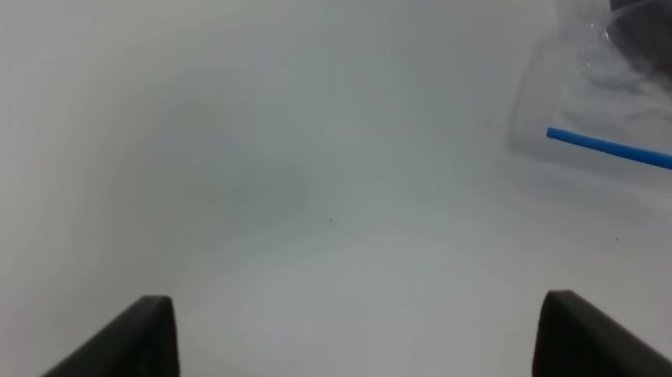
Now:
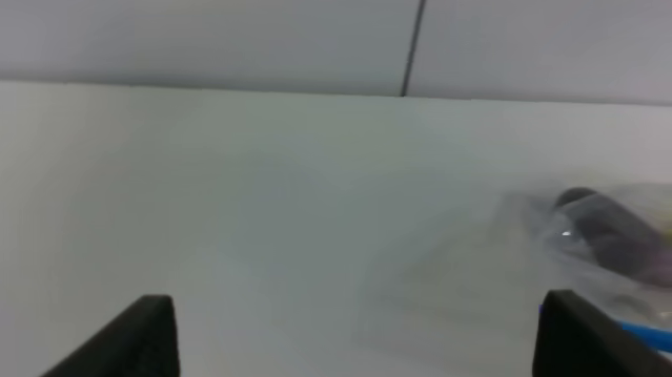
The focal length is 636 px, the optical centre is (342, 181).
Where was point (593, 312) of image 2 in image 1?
on the gripper
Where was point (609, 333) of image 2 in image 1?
on the gripper
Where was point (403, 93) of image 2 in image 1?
out of view
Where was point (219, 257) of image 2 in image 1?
out of view
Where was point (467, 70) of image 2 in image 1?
out of view
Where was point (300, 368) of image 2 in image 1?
[376, 50]
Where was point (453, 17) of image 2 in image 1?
out of view
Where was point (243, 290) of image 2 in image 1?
[332, 0]
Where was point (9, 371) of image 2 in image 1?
[150, 20]
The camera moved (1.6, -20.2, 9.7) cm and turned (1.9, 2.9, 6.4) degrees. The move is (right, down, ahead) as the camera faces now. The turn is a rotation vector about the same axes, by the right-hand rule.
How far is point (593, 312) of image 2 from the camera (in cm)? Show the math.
In image 1: it moves with the camera, so can't triangulate
Estimated depth ≈ 11.0 cm
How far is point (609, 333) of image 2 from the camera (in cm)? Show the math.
In image 1: it moves with the camera, so can't triangulate
Estimated depth ≈ 10.3 cm
